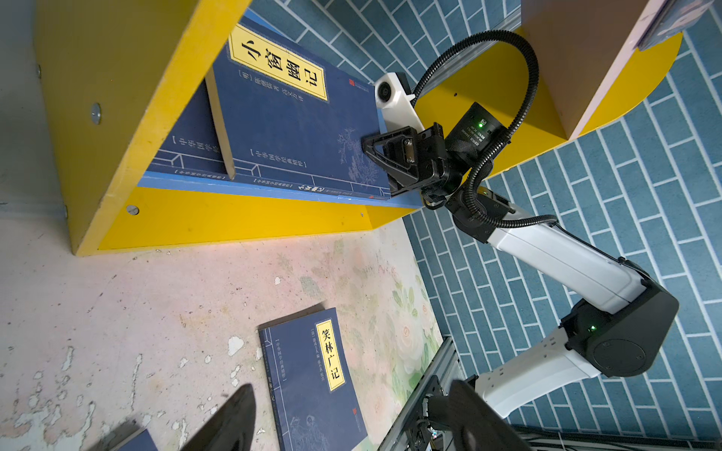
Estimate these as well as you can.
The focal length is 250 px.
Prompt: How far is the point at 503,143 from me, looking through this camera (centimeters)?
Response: Around 31.7 cm.

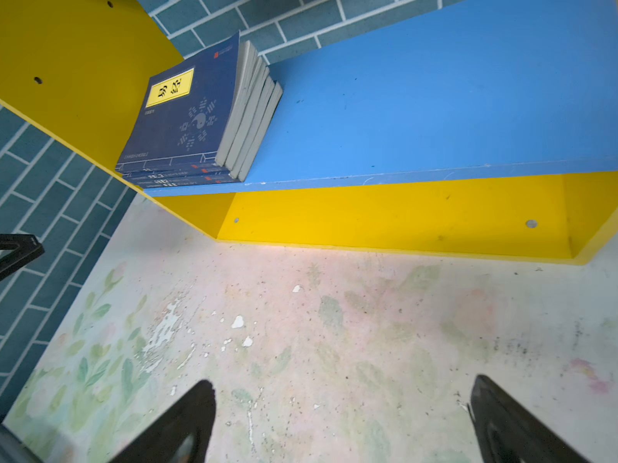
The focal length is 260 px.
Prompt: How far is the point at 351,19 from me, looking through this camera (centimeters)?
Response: Around 45.8 cm.

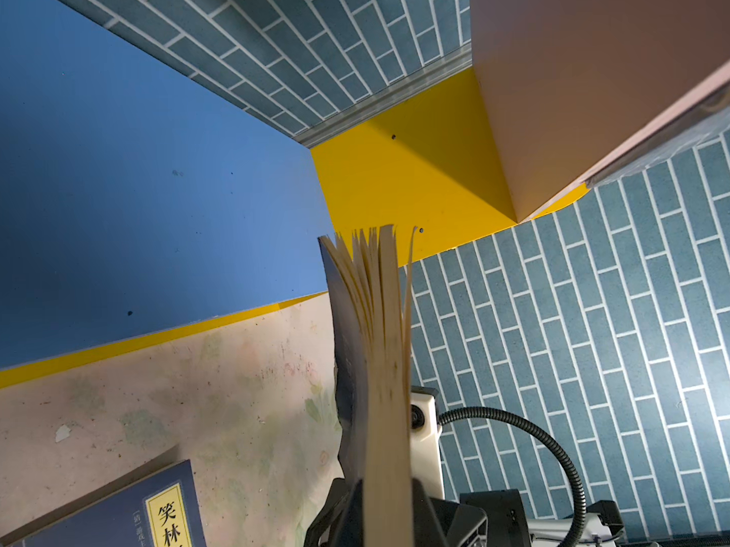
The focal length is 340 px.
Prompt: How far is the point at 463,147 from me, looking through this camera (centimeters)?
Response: Around 45.8 cm.

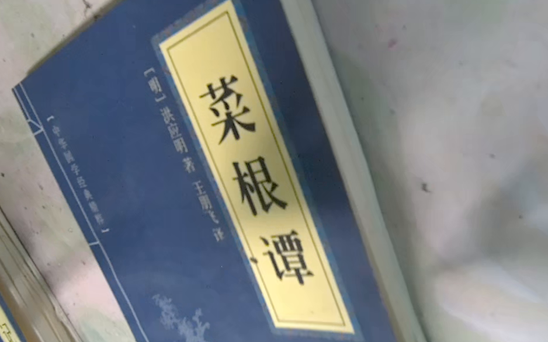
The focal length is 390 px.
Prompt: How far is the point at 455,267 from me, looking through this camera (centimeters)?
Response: Around 11.3 cm.

